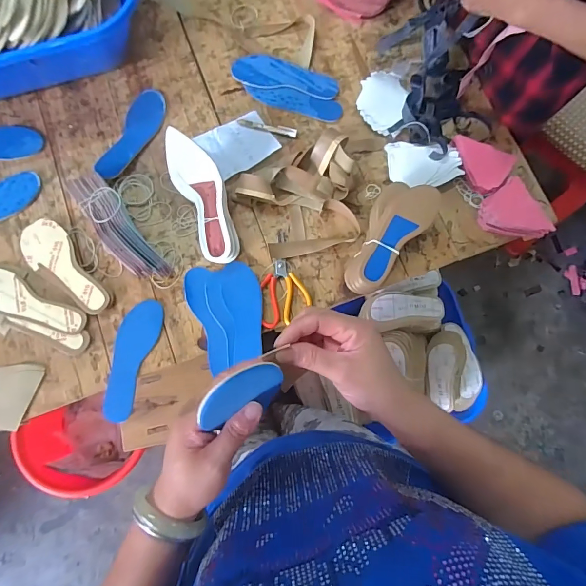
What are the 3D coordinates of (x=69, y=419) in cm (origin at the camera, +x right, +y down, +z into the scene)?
(-70.6, 40.0, 121.0)

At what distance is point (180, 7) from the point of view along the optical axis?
92.9 cm

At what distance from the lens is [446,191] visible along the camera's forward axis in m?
0.83

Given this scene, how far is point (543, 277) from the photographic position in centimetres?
156.0

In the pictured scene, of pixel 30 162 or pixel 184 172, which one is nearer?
pixel 184 172

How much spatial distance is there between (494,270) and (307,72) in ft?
3.69

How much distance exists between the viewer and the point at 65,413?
1.21 metres

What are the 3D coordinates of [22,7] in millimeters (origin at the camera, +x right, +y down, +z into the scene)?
(-500, -529, 708)

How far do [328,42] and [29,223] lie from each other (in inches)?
30.88

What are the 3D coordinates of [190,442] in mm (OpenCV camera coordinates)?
(-83, 122, 311)

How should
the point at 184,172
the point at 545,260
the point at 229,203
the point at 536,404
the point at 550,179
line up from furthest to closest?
the point at 545,260
the point at 536,404
the point at 550,179
the point at 229,203
the point at 184,172

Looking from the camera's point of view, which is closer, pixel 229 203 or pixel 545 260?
pixel 229 203

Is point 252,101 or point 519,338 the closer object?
point 252,101

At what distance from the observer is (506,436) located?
1.42 meters

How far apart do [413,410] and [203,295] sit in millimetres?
503

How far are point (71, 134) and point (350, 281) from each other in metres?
0.69

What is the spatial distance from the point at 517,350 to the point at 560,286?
0.33m

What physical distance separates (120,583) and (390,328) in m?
0.93

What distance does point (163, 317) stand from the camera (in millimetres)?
750

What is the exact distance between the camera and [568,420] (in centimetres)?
146.1

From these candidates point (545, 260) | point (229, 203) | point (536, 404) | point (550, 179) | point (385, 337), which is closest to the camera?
point (229, 203)

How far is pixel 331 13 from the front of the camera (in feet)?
3.05

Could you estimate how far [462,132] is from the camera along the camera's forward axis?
86.2 centimetres
